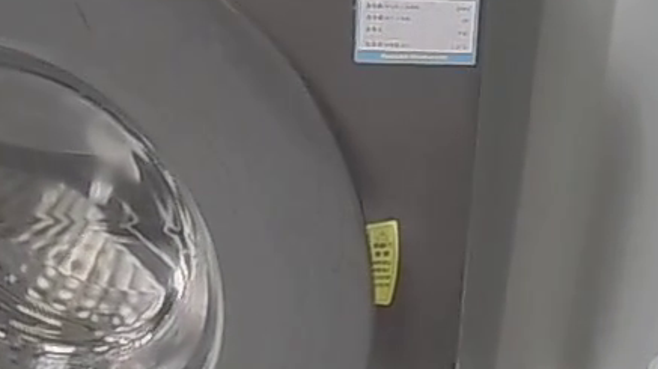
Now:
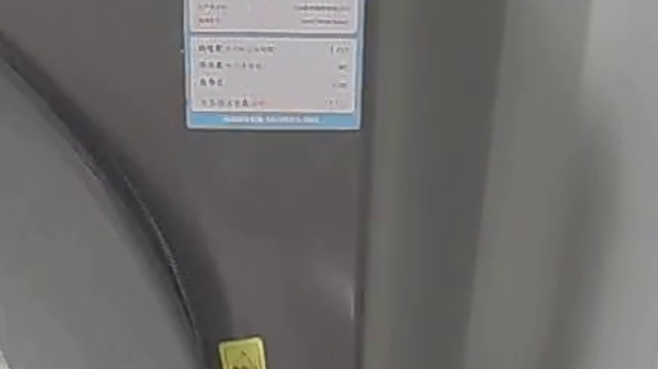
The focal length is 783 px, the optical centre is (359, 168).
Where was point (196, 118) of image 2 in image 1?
[362, 55]
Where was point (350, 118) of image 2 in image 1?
[469, 57]
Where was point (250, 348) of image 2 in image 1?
[388, 229]
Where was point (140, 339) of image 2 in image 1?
[324, 210]
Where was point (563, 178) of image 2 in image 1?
[591, 144]
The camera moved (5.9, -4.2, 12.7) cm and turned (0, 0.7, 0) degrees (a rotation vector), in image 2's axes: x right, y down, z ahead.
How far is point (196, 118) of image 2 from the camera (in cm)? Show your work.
Same point in image 1: (362, 55)
Lens distortion: small
Corrected for the turn = (362, 55) rotated by (0, -0.7, 0) degrees = (352, 55)
Shift in x = 352 - 196 = 156 px
Pixels from centre = 352 - 359 = -7 px
Depth = (focal length * move right - pixels from centre * move ahead) / shift = (783 * 5.9 - (-7) * 12.7) / 156 = (4619.7 - (-88.9)) / 156 = 4708.6 / 156 = 30.2 cm
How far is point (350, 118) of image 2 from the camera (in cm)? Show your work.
Same point in image 1: (469, 57)
Lens distortion: small
Corrected for the turn = (469, 57) rotated by (0, -0.7, 0) degrees = (459, 57)
Shift in x = 459 - 350 = 109 px
Pixels from centre = 459 - 359 = 100 px
Depth = (focal length * move right - pixels from centre * move ahead) / shift = (783 * 5.9 - 100 * 12.7) / 109 = (4619.7 - 1270) / 109 = 3349.7 / 109 = 30.7 cm
